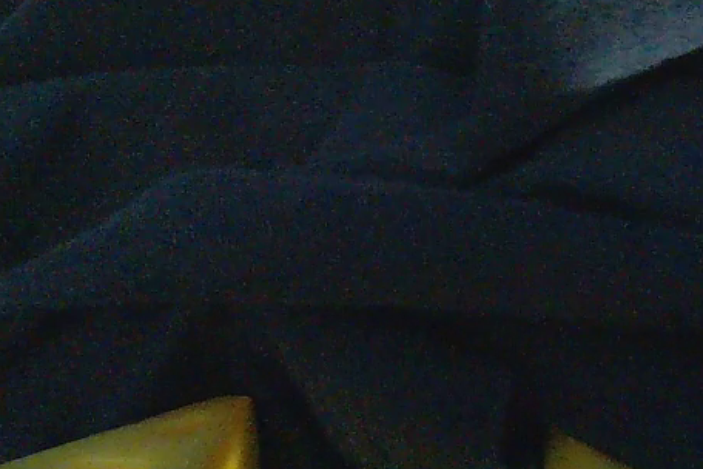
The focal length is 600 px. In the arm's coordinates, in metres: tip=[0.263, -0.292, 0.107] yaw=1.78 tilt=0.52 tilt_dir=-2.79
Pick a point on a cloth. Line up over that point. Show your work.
Cloth: pixel (389, 161)
Going straight down, the gripper lands at: (399, 434)
Offset right in the image ≈ 0.000 m
Offset up in the image ≈ 0.042 m
Image right, in the arm's axes = (cos(yaw), sin(yaw)) = (cos(1.78), sin(1.78)) = (-0.208, 0.978)
Image up, in the arm's axes = (-sin(yaw), cos(yaw)) = (-0.978, -0.208)
Move = offset right × image right + offset up × image up = 0.000 × (-0.208, 0.978) + 0.042 × (-0.978, -0.208) = (-0.041, -0.009) m
New position = tip + move = (0.263, -0.292) + (-0.041, -0.009) = (0.222, -0.301) m
Distance to move = √((-0.041)² + (-0.009)²) = 0.042 m
Already lined up (within 0.02 m)? 0.042 ≥ 0.02, so no
